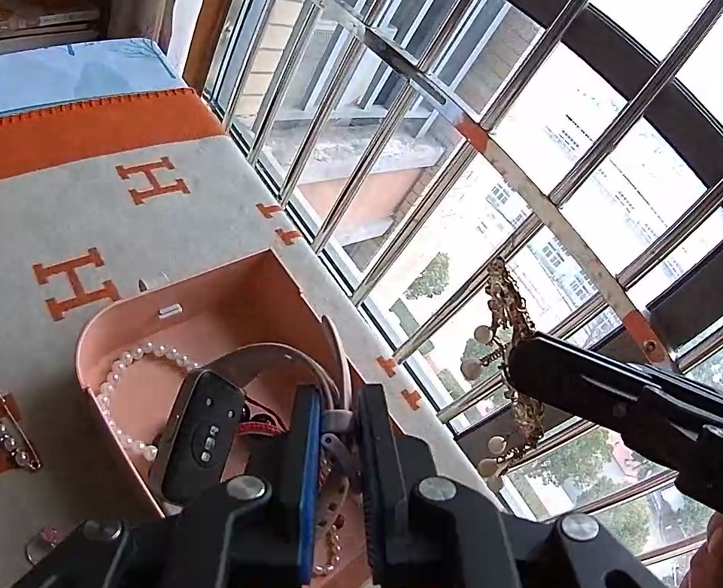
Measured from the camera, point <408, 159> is 64 cm away.
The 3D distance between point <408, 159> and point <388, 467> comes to 60 cm.
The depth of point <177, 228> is 31 cm.
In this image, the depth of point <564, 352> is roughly 13 cm.
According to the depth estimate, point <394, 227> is 72 cm from the camera.
